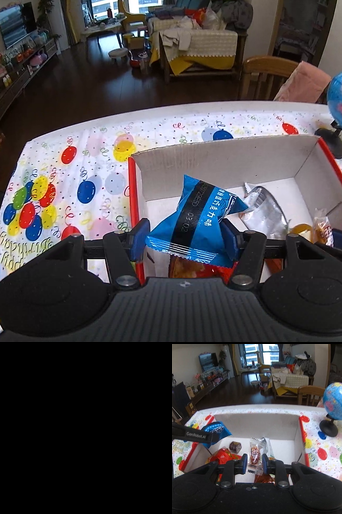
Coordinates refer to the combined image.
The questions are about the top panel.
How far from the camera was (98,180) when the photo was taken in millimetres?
334

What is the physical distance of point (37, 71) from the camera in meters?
2.351

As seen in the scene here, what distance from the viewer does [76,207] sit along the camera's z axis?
303mm

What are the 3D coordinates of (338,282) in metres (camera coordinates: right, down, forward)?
(0.057, 0.039, 0.041)

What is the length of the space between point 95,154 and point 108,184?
0.084m

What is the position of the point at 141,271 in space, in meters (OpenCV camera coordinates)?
(-0.026, 0.084, 0.150)

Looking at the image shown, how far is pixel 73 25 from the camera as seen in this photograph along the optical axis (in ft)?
9.861

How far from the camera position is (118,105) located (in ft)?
5.704

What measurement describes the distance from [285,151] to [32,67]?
11.747 ft

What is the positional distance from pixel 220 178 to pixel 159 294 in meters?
0.248

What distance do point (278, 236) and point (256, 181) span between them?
108 millimetres

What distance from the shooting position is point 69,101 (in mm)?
1861

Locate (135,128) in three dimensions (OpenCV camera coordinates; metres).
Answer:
(-0.075, -0.089, 0.408)

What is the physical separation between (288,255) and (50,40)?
4362 mm

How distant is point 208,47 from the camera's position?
4.973 ft

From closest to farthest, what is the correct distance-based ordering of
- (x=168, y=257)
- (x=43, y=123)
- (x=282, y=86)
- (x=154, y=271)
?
(x=154, y=271) < (x=168, y=257) < (x=282, y=86) < (x=43, y=123)

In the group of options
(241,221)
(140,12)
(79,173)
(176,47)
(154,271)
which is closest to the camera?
(154,271)

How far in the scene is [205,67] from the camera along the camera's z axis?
1767 mm

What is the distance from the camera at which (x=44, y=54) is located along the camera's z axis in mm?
2551

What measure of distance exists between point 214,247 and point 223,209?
28mm

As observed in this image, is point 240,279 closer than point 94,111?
Yes

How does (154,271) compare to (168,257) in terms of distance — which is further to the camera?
(168,257)

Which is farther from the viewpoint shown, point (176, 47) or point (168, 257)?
point (176, 47)
